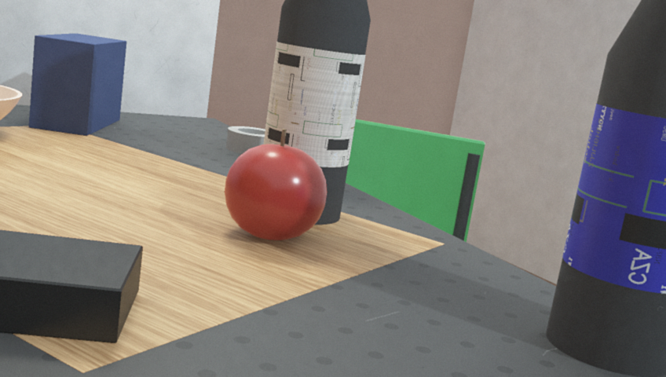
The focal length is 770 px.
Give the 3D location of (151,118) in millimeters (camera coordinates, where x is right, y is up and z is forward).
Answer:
(-202, 78, 858)

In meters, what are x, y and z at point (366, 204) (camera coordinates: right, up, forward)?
(0.026, -0.013, 0.599)

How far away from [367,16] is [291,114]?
0.081m

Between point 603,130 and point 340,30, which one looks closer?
point 603,130

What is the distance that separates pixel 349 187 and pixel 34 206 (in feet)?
0.894

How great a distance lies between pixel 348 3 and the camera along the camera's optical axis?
489mm

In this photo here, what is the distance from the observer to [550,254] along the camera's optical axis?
3.740m

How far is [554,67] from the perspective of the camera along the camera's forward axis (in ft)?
12.221

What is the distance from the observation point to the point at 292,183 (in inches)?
17.32

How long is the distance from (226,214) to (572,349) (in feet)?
0.798

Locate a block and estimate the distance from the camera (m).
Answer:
(76, 82), 0.689 m

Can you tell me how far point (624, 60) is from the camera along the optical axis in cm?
33.4

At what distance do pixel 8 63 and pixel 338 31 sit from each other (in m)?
0.512

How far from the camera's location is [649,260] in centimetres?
33.4

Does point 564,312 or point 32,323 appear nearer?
point 32,323

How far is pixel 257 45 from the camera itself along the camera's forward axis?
3536 millimetres

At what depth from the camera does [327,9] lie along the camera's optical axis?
485 millimetres

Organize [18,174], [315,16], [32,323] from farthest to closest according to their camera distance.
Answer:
1. [18,174]
2. [315,16]
3. [32,323]
